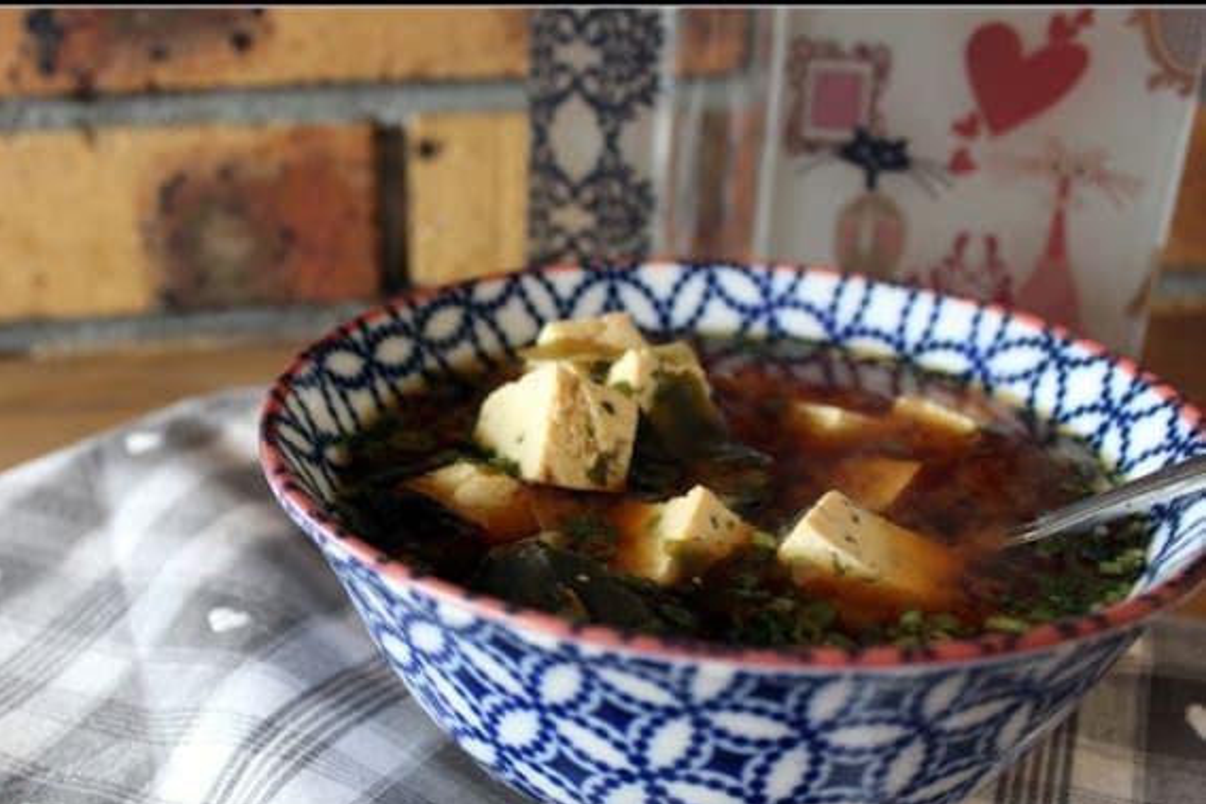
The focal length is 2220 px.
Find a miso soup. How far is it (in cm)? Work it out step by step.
Position in the image: (731, 493)
Edges: (349, 461), (1145, 531)
Size in pixels = √((1145 - 349)² + (531 - 461)²) = 799 px
Physical size ≈ 13.1 cm
Depth = focal length · physical size / size in pixels = 2220 · 13.1 / 799 = 36.4 cm
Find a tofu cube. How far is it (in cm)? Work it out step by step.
Position in the image: (869, 561)
Edges: (788, 535), (956, 588)
Size in pixels = √((956 - 788)² + (588 - 535)²) = 176 px
Physical size ≈ 2.7 cm
Depth = focal length · physical size / size in pixels = 2220 · 2.7 / 176 = 34.1 cm
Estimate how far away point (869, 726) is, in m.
0.303
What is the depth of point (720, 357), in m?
0.424
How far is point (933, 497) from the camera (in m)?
0.375
